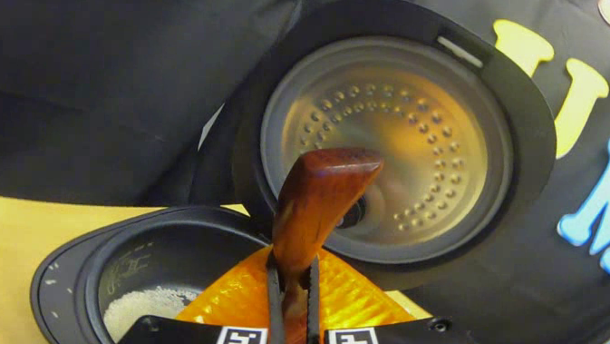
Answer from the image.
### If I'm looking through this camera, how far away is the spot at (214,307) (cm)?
9.4 cm

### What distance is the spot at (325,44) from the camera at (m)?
0.181 m

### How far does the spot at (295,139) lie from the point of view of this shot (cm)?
23.5 cm

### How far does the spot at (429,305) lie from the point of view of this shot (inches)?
26.0 in

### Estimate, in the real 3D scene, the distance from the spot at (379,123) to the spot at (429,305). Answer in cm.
69.9 cm

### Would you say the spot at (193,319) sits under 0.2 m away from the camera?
Yep

